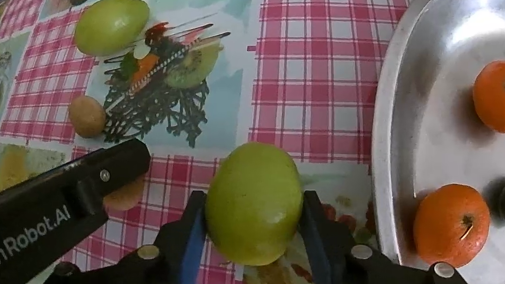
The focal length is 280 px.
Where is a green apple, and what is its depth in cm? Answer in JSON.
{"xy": [254, 208], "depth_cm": 9.8}
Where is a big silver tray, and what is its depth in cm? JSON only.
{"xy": [405, 66], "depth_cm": 10.7}
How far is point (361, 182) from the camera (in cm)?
12.5
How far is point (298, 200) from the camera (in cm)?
10.5
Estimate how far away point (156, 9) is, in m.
0.185
